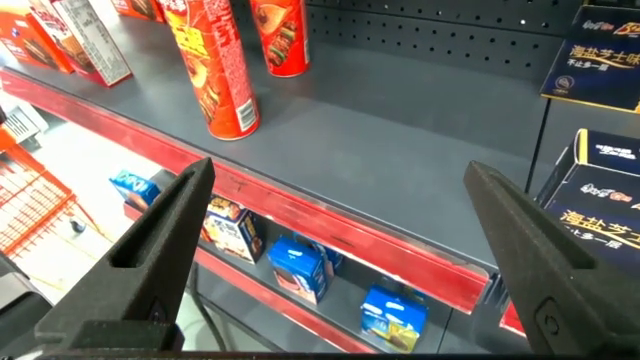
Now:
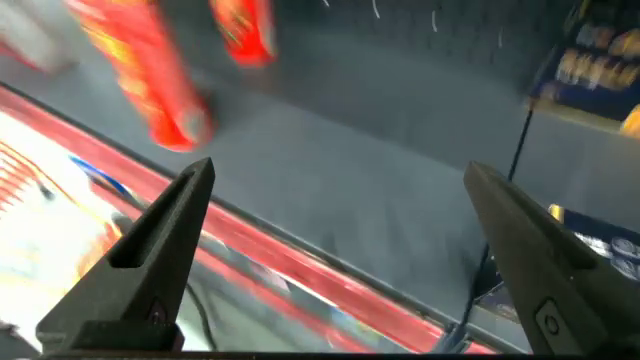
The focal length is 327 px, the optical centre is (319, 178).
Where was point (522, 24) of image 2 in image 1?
[532, 26]
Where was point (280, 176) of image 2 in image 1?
[323, 157]
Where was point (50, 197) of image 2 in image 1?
[80, 231]
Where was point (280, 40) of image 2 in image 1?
[316, 57]
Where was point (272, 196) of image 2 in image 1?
[317, 172]
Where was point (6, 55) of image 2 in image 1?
[82, 76]
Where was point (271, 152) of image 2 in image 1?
[314, 139]
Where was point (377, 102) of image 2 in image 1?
[406, 100]
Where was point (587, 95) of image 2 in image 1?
[598, 81]
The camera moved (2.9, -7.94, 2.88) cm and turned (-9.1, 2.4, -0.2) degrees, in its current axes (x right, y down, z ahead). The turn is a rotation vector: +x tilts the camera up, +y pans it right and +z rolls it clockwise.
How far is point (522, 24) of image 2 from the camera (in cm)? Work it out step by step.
Match in image 1: (532, 26)
Lens distortion: small
Without the rotation = (532, 26) rotated by (9.1, -2.4, 0.2) degrees = (532, -37)
Shift in y = -37 - 24 = -61 px
Pixels from centre = -37 - 178 = -215 px
Depth = (focal length × move down - pixels from centre × move ahead) / shift = (327 × (-7.94) - (-215) × 2.88) / (-61) = (-2596.38 - (-619.2)) / (-61) = -1977.18 / (-61) = 32.4 cm
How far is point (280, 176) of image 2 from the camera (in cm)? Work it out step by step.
Match in image 1: (323, 157)
Lens distortion: small
Without the rotation = (323, 157) rotated by (9.1, -2.4, 0.2) degrees = (309, 104)
Shift in y = 104 - 176 = -72 px
Pixels from centre = 104 - 178 = -74 px
Depth = (focal length × move down - pixels from centre × move ahead) / shift = (327 × (-7.94) - (-74) × 2.88) / (-72) = (-2596.38 - (-213.12)) / (-72) = -2383.26 / (-72) = 33.1 cm
